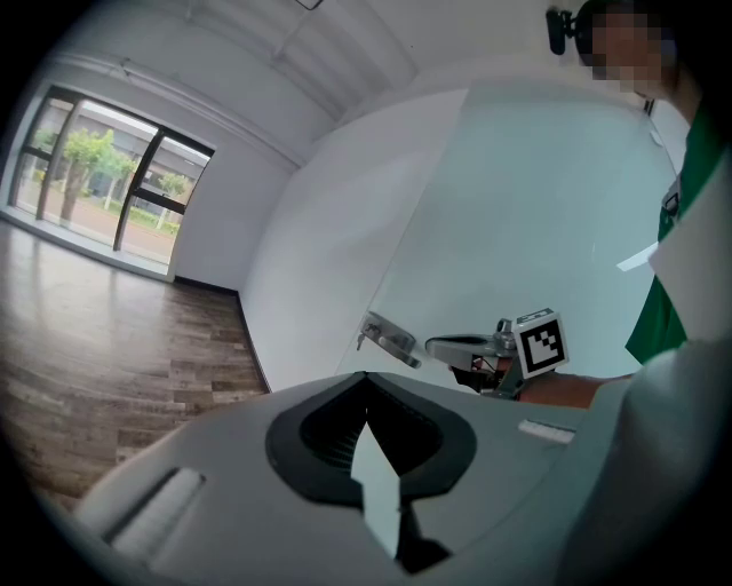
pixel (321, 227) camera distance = 1.05 m
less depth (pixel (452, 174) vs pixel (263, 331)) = Pixel (452, 174)
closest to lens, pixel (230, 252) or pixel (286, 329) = Pixel (286, 329)
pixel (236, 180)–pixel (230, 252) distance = 0.92 m
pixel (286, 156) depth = 1.79 m
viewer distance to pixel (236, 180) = 1.62 m
